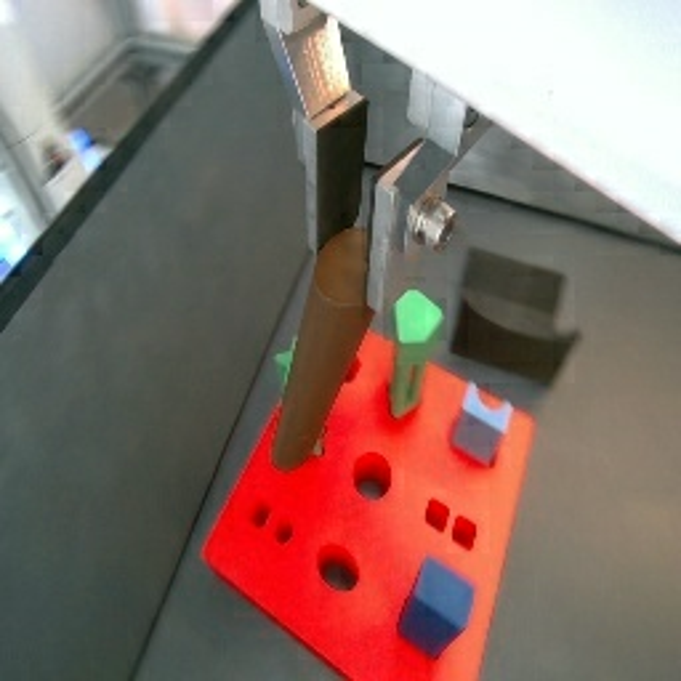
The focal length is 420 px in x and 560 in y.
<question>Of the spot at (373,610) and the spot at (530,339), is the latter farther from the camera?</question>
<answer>Yes.</answer>
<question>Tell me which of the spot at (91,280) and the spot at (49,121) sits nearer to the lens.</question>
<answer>The spot at (91,280).</answer>
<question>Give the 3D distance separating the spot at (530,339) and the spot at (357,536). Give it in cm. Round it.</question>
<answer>24 centimetres.</answer>
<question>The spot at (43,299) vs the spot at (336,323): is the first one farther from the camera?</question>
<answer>Yes.</answer>
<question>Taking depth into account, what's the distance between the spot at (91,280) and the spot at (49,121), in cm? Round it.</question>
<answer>23 centimetres.</answer>
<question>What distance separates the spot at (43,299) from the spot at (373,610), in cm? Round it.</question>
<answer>34 centimetres.</answer>
